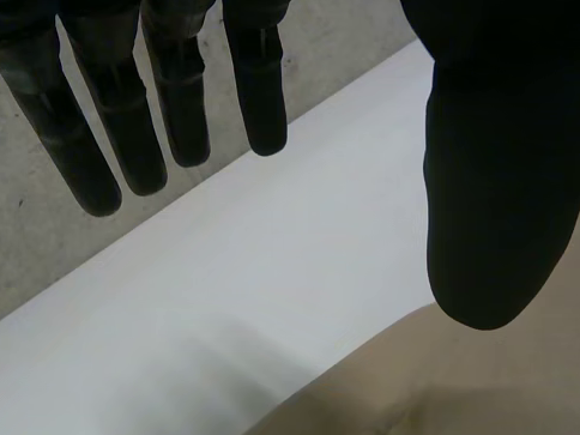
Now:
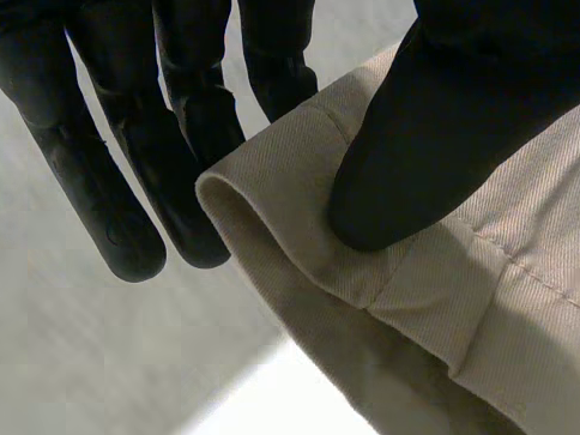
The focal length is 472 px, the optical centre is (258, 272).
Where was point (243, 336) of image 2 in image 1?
hidden
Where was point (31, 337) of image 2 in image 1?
out of view
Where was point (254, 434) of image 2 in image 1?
[141, 261]
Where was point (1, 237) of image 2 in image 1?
out of view
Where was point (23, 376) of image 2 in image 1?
out of view
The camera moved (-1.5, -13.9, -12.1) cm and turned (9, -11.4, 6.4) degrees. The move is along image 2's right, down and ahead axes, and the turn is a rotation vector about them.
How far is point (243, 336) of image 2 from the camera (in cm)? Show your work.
In image 1: hidden, so can't triangulate
Depth ≈ 76.3 cm
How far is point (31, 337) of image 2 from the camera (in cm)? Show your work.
In image 1: out of view, so can't triangulate
Depth ≈ 65.0 cm
